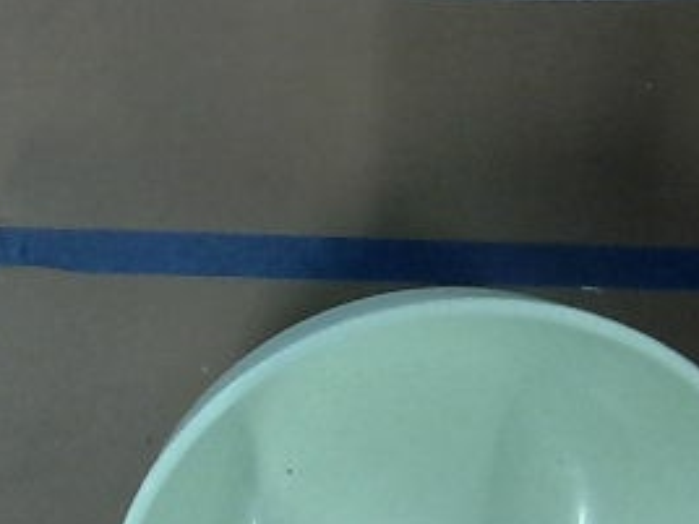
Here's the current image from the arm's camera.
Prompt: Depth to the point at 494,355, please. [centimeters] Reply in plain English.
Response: The estimated depth of the point at 494,355 from the camera is 27.0 cm.

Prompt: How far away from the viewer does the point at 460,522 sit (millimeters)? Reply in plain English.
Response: Relative to the camera, the point at 460,522 sits at a depth of 291 mm.

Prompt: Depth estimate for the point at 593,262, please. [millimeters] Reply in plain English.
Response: The camera is separated from the point at 593,262 by 282 mm.

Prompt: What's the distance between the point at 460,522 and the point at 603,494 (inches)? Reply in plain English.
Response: The distance of the point at 460,522 from the point at 603,494 is about 1.3 in.

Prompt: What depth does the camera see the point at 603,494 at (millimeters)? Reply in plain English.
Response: The distance from the camera to the point at 603,494 is 283 mm.

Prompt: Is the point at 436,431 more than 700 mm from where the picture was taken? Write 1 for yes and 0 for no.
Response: 0

